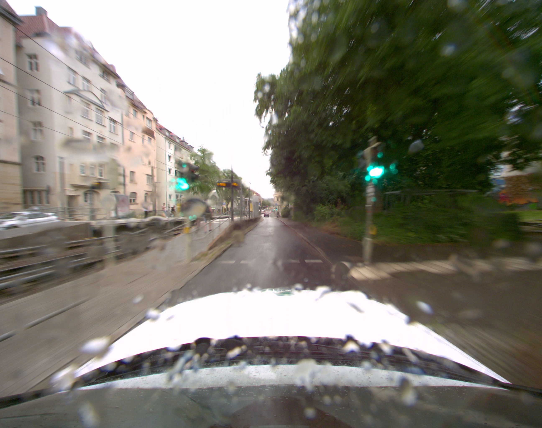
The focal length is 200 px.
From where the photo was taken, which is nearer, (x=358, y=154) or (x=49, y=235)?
(x=358, y=154)

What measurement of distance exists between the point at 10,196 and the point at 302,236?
25081 mm

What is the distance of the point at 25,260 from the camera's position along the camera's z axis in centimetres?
710

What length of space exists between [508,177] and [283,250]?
3639 cm

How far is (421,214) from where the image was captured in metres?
8.82

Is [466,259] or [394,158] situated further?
[394,158]

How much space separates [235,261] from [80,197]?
27.7 metres

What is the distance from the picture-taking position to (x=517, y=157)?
581 inches

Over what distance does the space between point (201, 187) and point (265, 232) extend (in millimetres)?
39846

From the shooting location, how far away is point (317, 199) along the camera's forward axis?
831 inches

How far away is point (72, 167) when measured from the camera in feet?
74.0

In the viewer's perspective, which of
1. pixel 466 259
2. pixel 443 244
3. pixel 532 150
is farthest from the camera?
pixel 532 150

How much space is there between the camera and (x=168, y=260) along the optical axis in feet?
21.0

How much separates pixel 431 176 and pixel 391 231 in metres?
16.8

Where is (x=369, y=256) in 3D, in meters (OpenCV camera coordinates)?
(2.76, 1.26, 5.94)

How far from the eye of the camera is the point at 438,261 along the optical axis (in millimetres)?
5615

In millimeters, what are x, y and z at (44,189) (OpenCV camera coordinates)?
(-24106, -2395, 21249)

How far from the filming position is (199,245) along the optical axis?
805cm

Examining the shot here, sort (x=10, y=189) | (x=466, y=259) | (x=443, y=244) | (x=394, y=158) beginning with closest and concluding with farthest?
(x=466, y=259) → (x=443, y=244) → (x=394, y=158) → (x=10, y=189)

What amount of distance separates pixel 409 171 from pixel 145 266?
24289 mm

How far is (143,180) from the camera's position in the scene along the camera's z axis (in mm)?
35043

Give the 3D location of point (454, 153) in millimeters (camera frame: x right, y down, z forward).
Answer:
(14265, -4684, 16094)

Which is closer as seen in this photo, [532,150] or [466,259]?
[466,259]
